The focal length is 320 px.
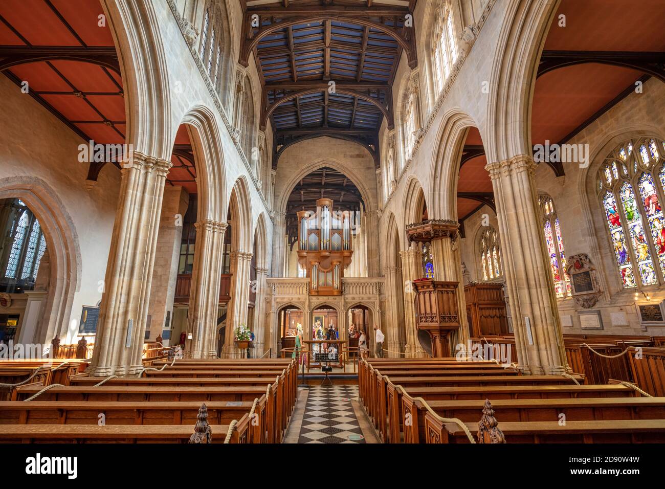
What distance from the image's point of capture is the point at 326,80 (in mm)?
15273

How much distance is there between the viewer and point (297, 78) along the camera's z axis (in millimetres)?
15328

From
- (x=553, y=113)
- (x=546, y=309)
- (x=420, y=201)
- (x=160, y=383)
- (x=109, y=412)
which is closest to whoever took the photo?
(x=109, y=412)

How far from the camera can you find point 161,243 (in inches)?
542

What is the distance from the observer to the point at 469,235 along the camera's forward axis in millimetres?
17766

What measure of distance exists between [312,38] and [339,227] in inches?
349

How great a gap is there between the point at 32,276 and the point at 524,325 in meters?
18.7

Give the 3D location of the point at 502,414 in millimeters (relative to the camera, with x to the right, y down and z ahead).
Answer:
(1423, 1423, 2721)

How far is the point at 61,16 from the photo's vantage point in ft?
20.9

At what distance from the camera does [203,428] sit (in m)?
1.53

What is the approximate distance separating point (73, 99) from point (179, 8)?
4419mm

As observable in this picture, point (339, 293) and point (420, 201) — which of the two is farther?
point (339, 293)

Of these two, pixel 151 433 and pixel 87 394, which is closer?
pixel 151 433

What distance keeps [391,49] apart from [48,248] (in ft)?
47.4

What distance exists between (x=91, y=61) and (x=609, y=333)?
47.0ft

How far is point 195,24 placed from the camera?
779 cm

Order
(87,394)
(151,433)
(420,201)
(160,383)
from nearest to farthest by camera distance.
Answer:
(151,433)
(87,394)
(160,383)
(420,201)

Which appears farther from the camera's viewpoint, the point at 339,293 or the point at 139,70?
the point at 339,293

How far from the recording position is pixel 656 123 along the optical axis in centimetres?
784

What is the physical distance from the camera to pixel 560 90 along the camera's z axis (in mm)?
8492

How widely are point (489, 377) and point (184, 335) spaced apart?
44.5ft

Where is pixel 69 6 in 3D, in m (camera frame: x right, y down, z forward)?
(-5.01, -4.54, 6.19)

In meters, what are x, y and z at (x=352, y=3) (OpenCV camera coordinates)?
(0.72, -8.76, 11.80)
